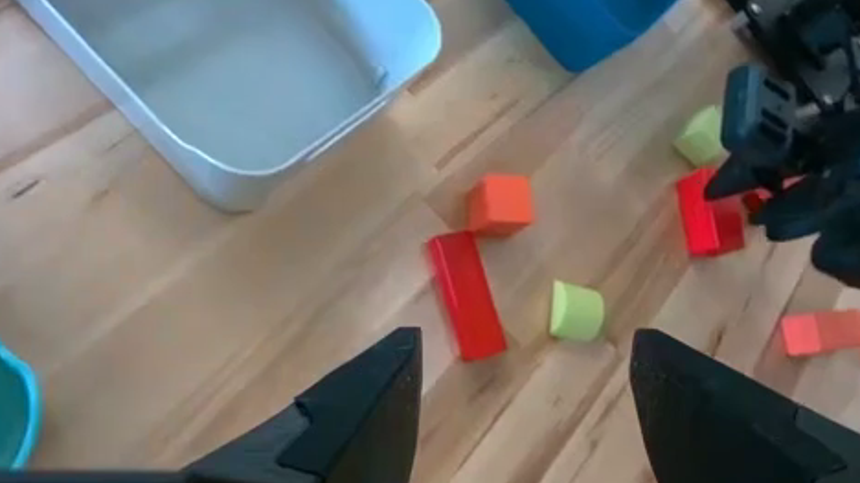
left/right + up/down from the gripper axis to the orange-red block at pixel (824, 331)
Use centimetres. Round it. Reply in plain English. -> Aligning the claw with the orange-red block at pixel (824, 331) in gripper coordinates takes 25 cm to the right and 15 cm down.
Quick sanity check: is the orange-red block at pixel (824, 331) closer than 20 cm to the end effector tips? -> No
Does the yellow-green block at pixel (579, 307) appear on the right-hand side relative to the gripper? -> Yes
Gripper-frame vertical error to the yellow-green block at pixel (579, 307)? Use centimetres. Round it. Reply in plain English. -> The gripper's vertical error to the yellow-green block at pixel (579, 307), expressed in its own frame, is 10 cm down.
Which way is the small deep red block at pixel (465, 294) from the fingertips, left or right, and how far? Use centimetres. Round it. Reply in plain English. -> Centering the tool tip on the small deep red block at pixel (465, 294) calls for a sideways translation of 2 cm to the left.
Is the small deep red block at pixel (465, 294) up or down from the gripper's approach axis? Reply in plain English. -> In the gripper frame, the vertical direction toward the small deep red block at pixel (465, 294) is down.
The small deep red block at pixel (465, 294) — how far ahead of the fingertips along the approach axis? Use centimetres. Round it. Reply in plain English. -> Only counting the approach direction, the small deep red block at pixel (465, 294) is forward of the fingertip plane by 22 cm.
